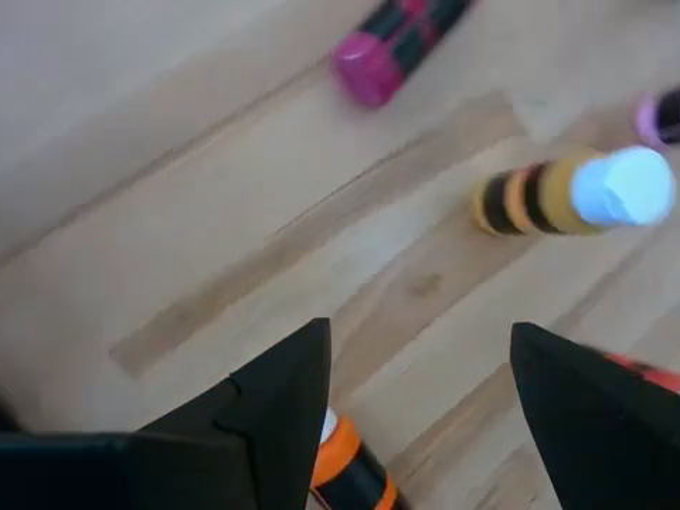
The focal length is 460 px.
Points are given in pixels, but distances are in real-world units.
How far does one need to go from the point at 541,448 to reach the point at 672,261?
24.8 cm

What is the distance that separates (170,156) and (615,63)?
0.817 ft

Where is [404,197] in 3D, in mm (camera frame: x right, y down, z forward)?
(33, -29, 235)

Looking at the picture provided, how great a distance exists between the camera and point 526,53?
243mm

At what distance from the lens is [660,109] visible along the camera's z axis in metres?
0.240

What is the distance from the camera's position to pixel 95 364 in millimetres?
213

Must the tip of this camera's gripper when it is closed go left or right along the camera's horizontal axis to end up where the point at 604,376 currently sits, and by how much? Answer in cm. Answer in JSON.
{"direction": "right", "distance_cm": 2.3}

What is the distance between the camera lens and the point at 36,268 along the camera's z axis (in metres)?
0.207

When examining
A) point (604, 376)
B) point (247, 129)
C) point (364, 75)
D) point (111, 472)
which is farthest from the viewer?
point (247, 129)

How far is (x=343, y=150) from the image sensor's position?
0.748ft

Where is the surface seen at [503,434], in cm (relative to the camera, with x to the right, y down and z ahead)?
(9.3, 10.2, 25.1)

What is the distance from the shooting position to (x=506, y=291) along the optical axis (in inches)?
9.74

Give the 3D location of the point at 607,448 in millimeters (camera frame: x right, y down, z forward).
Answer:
(40, 29, 65)

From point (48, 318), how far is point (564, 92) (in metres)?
0.282

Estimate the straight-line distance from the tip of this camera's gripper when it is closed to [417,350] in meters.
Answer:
0.137

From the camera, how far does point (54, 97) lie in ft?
0.672

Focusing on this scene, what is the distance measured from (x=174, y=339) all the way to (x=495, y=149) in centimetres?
18.8

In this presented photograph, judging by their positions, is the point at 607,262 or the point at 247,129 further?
the point at 607,262

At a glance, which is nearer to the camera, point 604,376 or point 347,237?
point 604,376

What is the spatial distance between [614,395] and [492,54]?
22.1cm

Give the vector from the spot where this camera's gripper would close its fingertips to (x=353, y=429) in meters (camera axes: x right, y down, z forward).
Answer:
(-0.013, 0.062, 0.107)

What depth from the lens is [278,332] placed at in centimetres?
22.6

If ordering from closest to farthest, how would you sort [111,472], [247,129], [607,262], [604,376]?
1. [111,472]
2. [604,376]
3. [247,129]
4. [607,262]

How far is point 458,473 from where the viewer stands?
247 millimetres

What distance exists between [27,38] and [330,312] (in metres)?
0.175

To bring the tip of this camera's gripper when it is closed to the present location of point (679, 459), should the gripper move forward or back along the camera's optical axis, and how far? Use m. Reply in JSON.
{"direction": "back", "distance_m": 0.057}
